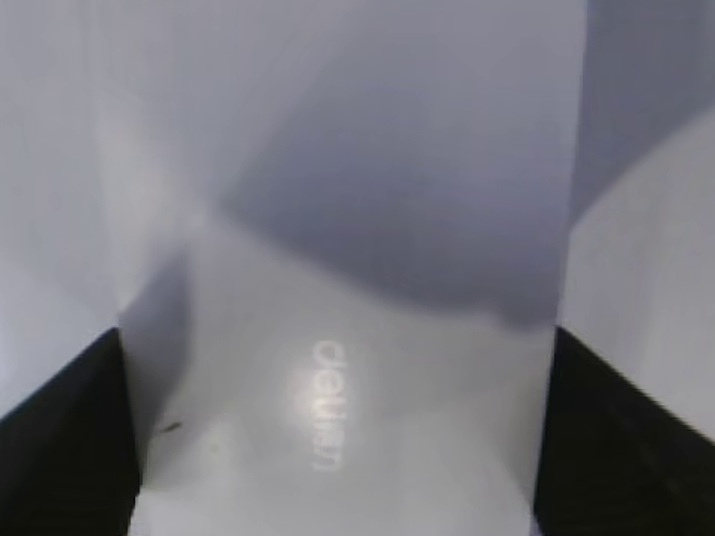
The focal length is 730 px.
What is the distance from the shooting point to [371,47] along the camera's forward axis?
8.4 cm

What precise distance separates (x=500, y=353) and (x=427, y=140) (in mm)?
33

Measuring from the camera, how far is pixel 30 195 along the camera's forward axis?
5.38 inches

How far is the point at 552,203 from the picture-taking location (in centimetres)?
9.3

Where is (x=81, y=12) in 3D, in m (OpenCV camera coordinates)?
(-0.046, -0.043, 0.120)

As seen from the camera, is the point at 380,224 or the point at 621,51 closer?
the point at 380,224

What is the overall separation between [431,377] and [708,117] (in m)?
0.073

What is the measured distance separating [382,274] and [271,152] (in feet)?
0.071

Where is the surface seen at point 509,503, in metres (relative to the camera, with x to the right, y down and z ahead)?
(0.023, 0.036, 0.116)

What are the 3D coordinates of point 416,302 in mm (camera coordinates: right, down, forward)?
(8, 5, 99)

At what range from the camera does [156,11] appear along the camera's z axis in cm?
8.3

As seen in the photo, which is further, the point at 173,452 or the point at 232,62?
the point at 173,452

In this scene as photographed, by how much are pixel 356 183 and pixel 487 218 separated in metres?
0.017

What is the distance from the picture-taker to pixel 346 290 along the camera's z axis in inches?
3.84

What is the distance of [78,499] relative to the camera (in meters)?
0.094

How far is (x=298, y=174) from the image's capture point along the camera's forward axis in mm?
91

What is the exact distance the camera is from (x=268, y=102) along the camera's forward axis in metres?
0.087

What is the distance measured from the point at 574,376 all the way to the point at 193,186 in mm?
56

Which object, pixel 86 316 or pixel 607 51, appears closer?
pixel 607 51

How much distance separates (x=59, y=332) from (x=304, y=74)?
9.3 cm

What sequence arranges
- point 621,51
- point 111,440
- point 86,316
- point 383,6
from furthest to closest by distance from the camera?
point 86,316 > point 621,51 > point 111,440 > point 383,6

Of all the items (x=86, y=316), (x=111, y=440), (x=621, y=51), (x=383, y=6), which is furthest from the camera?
(x=86, y=316)

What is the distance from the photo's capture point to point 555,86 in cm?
8.6
